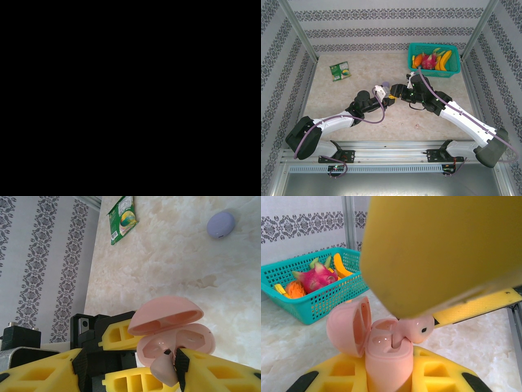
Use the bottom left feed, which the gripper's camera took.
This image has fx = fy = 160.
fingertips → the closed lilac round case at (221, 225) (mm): 322
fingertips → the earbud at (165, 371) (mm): 20
